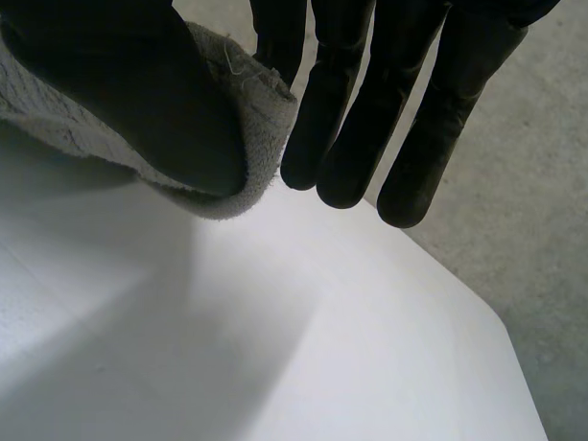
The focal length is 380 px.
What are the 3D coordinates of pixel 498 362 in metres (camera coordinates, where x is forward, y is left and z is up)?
(0.471, -0.253, -0.177)

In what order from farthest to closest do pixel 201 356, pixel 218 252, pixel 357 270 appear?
pixel 357 270 → pixel 218 252 → pixel 201 356

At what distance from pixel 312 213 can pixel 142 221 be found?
0.827 ft

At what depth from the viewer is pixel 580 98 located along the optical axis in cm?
53.6

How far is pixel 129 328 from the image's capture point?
0.621 ft

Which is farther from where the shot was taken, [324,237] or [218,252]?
[324,237]

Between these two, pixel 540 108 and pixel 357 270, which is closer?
pixel 357 270

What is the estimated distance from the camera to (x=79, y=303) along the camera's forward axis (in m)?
0.182

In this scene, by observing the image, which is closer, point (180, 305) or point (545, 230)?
point (180, 305)

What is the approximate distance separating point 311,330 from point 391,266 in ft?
0.790

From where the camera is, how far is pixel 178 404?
0.575 feet

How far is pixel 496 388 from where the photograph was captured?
16.07 inches

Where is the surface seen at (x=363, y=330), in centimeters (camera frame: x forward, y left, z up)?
(32.6, -5.9, -9.4)

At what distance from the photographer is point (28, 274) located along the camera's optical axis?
17.7 cm

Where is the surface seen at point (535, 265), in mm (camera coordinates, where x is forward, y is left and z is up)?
(611, -388, -72)

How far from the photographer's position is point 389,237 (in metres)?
0.594

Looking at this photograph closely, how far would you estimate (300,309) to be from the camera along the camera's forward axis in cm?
29.3

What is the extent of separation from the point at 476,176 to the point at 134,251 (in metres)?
0.546

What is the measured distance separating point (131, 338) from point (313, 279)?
18.4 centimetres

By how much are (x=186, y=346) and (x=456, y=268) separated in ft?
1.843

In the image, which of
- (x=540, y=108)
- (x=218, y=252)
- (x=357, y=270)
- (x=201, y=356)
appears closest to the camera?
(x=201, y=356)

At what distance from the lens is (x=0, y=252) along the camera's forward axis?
17.7cm

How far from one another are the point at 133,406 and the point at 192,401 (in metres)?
0.028
